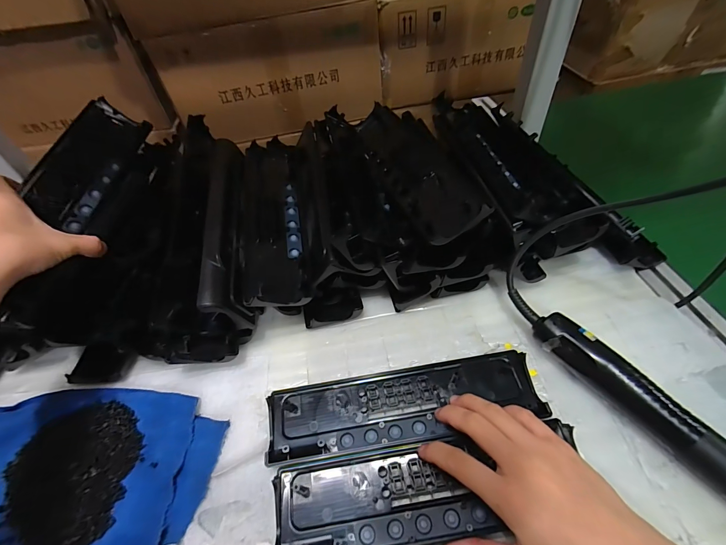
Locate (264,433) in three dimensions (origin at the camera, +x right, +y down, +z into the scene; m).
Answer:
(-0.092, 0.151, 0.319)

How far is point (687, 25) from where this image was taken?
0.98m

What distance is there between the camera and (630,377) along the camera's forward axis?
29.1 cm

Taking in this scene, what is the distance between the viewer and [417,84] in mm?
968

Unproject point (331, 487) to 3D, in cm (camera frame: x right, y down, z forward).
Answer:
(-2.6, 17.8, 28.2)

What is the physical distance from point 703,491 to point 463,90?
1.01 m

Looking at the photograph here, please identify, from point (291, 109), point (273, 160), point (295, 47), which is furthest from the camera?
point (291, 109)

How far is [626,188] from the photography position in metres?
0.93

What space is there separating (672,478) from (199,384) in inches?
16.66

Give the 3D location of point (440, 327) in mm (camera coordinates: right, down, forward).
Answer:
(85, 61, 376)

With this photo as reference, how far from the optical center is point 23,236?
0.28 meters

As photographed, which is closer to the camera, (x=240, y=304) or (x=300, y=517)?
(x=300, y=517)

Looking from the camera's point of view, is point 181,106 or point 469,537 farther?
point 181,106

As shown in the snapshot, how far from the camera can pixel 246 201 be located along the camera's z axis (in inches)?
16.14

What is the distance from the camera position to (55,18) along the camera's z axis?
0.86m

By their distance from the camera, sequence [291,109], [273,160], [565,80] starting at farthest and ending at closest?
[565,80] > [291,109] > [273,160]

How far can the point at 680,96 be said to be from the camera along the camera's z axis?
79.4 cm

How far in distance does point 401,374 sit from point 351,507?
0.12 m

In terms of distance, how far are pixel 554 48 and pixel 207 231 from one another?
0.49 m

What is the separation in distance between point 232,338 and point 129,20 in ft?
2.67

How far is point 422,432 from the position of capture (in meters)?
0.30

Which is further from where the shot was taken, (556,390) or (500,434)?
(556,390)

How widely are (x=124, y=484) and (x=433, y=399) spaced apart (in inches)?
11.09
